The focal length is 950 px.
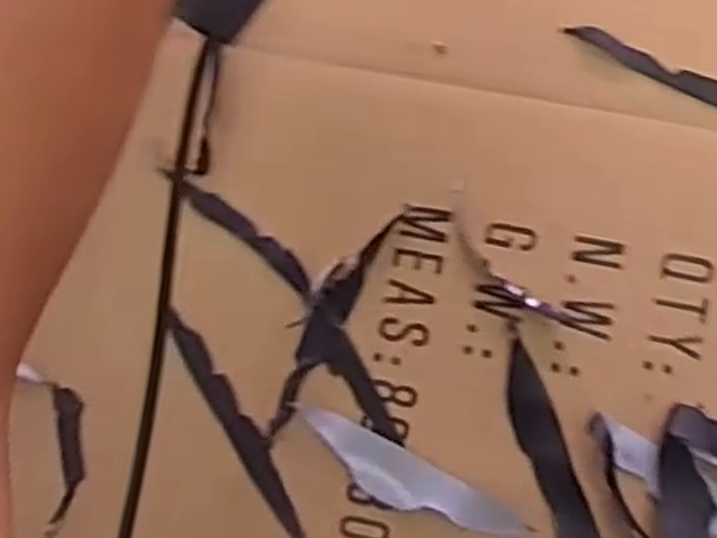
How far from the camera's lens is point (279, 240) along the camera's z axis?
1.263 ft

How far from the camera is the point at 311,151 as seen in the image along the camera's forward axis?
1.261ft

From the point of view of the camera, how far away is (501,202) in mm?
366

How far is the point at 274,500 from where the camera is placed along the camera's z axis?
384 millimetres

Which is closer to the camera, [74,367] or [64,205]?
[64,205]

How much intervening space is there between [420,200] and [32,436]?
17.8 centimetres

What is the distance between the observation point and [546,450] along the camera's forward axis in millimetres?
361

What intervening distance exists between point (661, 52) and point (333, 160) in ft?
0.494

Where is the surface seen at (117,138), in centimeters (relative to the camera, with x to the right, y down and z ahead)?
(-7.0, -3.9, 28.9)

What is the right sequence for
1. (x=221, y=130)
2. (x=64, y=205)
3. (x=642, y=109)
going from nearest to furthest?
(x=64, y=205) → (x=642, y=109) → (x=221, y=130)

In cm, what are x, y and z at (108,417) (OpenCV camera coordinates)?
(-9.9, 5.8, 40.9)

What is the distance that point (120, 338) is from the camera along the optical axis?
1.343 ft

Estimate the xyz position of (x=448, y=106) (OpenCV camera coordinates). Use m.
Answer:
(0.036, -0.065, 0.372)

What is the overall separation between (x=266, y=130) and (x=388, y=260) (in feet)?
0.239

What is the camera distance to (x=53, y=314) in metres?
0.404

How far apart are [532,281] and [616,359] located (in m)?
0.044

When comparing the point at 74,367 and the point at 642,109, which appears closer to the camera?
the point at 642,109

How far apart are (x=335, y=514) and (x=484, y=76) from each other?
179 mm

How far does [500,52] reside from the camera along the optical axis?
0.369 m

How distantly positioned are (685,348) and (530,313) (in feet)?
0.197

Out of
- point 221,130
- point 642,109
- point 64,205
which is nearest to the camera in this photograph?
point 64,205

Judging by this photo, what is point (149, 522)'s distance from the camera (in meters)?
0.395

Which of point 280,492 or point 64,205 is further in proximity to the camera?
point 280,492
